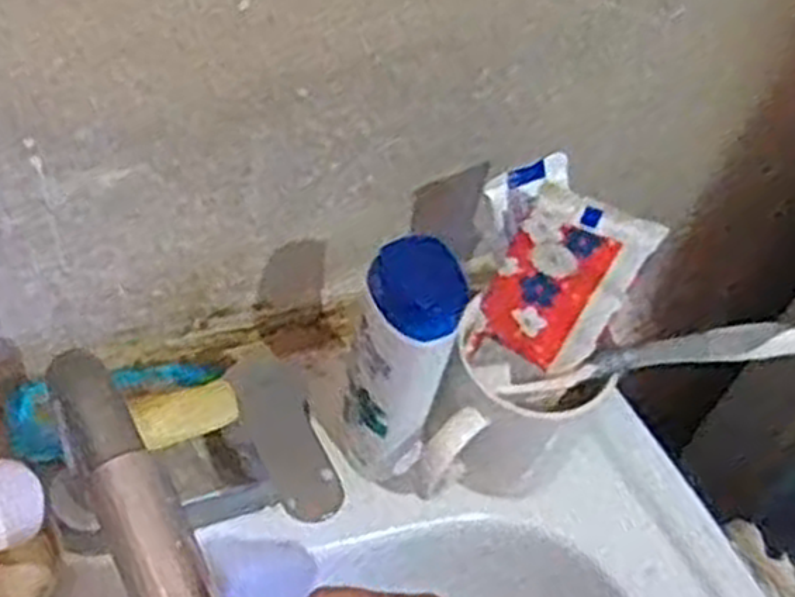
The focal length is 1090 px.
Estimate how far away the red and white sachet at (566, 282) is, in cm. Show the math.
Opposite edges: (574, 191), (475, 366)
True size ≈ 9.6 cm
Size in the image = √((574 - 475)² + (366 - 191)²) = 201 px
Depth = focal length × true size / size in the image = 1090 × 9.6 / 201 = 52.1 cm
